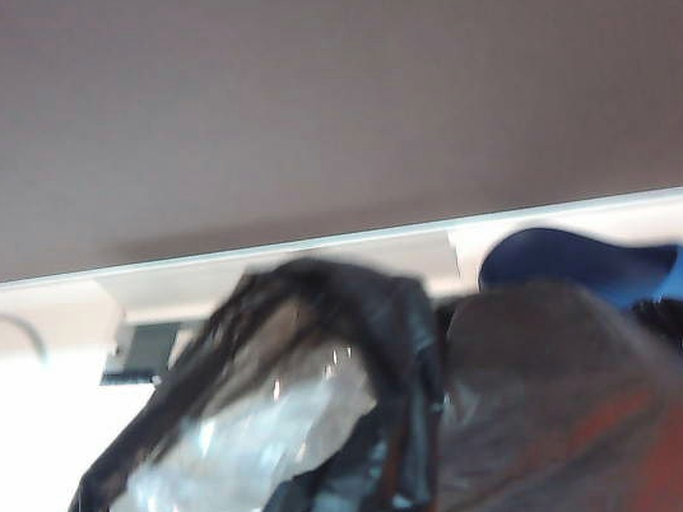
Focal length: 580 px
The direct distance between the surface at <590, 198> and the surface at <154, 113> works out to 0.345 m.
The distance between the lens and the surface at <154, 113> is 0.437 m.
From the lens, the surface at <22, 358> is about 0.673 m away.
